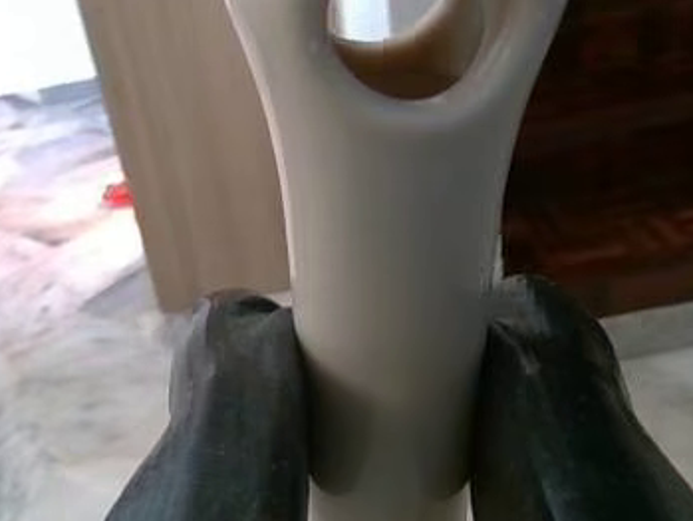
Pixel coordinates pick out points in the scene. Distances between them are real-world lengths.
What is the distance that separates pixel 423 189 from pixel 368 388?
0.023 metres

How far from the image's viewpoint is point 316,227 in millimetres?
74

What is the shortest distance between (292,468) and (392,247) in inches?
0.83

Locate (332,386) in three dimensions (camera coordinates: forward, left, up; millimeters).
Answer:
(83, 1, -13)

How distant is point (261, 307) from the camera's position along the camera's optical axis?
92 millimetres

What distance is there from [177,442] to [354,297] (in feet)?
0.068

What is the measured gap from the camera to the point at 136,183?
57.18 inches

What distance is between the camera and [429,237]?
0.072 m

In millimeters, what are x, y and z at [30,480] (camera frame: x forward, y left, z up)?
(1184, 474, -329)

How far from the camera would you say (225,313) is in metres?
0.089

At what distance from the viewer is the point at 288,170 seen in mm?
73

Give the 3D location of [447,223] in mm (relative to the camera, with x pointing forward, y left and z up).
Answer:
(71, -9, 3)

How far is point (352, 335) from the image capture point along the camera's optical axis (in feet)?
0.256

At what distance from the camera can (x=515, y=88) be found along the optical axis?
68 mm

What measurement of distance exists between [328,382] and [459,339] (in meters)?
0.014

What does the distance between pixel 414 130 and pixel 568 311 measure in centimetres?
3.4

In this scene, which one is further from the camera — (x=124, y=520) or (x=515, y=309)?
(x=515, y=309)

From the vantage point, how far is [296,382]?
0.080m

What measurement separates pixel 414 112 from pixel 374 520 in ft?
0.163
